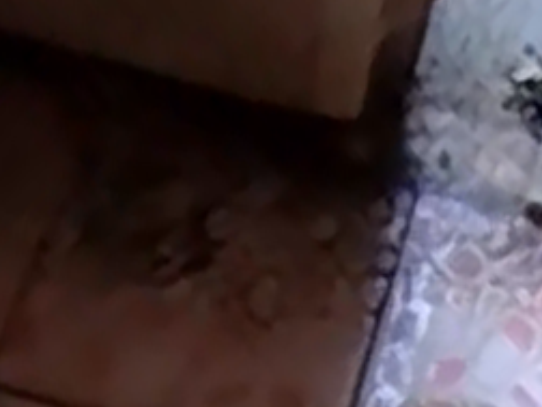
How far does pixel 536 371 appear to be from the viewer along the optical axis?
1.432 metres

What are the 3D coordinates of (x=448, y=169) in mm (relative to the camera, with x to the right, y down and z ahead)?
(154, -29, 1516)

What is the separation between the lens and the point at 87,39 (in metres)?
1.629

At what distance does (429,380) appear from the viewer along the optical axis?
141.8 cm

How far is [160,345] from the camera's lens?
1.432 metres

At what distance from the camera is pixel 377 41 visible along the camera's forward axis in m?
1.433

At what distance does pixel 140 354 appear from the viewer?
4.690 feet

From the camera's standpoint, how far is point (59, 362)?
142.4cm

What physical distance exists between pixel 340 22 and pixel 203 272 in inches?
9.24

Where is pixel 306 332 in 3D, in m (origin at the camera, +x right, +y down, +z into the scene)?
(0.029, 0.107, 1.426)

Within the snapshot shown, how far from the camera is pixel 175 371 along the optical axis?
1431 millimetres

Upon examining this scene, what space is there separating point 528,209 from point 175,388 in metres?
0.344

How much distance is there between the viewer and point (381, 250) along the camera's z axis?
1463 millimetres

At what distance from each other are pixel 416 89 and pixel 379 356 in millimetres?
264

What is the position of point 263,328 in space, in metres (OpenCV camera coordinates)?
(-0.006, 0.104, 1.431)
